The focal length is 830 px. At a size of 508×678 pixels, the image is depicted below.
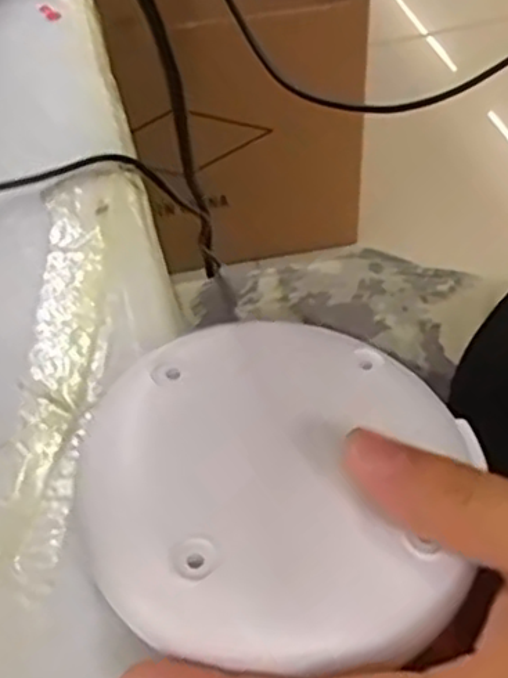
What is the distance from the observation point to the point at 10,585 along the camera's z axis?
0.22 m

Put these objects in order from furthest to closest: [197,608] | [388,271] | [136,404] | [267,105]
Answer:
[267,105], [388,271], [136,404], [197,608]

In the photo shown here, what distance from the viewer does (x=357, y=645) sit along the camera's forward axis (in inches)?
7.65

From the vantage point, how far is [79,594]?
220mm

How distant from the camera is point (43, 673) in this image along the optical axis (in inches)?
8.26

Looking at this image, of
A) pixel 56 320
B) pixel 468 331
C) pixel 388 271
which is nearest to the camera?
pixel 56 320

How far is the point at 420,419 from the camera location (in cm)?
23.8

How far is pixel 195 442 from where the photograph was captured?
0.22 metres

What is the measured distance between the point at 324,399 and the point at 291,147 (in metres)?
0.99

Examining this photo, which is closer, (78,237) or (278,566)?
(278,566)

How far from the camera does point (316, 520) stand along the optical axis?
0.21 metres

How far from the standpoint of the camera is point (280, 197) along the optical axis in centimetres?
124.0

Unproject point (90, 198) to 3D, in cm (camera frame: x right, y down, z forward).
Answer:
(-6.2, -5.4, 31.4)

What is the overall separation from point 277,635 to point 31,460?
0.09 metres

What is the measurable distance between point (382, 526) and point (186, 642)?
0.06 meters

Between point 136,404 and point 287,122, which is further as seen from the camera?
point 287,122

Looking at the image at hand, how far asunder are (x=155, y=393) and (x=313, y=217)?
1.09m

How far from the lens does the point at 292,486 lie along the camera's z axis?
0.704 ft

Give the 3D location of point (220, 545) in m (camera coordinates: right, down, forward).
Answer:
(-0.008, 0.048, 0.201)

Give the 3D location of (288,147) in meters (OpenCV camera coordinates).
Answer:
(0.050, -0.279, 1.184)

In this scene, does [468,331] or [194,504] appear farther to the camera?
[468,331]

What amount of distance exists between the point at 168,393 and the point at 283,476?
4.1 centimetres

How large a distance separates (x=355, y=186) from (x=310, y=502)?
114.0cm
